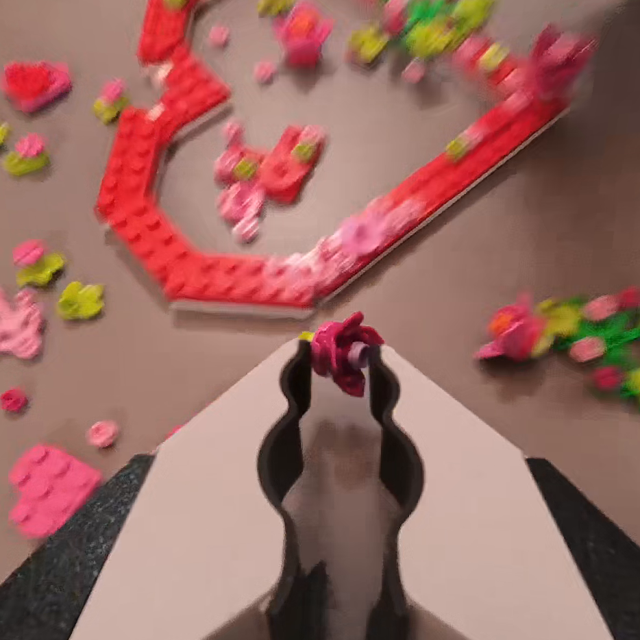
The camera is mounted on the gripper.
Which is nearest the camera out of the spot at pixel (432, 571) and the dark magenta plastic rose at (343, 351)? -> the spot at pixel (432, 571)
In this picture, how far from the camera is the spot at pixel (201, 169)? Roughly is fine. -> 23 cm
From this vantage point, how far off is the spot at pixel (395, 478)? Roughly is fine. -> 10 cm
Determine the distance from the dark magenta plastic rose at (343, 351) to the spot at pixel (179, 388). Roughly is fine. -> 6 cm
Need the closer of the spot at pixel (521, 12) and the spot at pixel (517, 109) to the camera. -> the spot at pixel (517, 109)
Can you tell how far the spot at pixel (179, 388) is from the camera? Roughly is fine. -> 18 cm
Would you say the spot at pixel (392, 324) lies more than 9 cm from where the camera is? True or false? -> true
